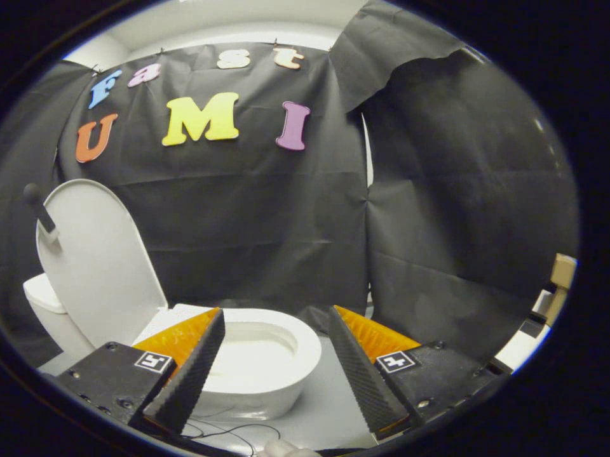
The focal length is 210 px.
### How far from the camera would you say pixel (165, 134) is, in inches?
Estimated at 29 inches.

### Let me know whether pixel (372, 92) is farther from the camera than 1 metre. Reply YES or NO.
NO.

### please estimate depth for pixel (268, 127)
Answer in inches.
That's 35 inches.

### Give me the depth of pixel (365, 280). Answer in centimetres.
It's 103 centimetres away.

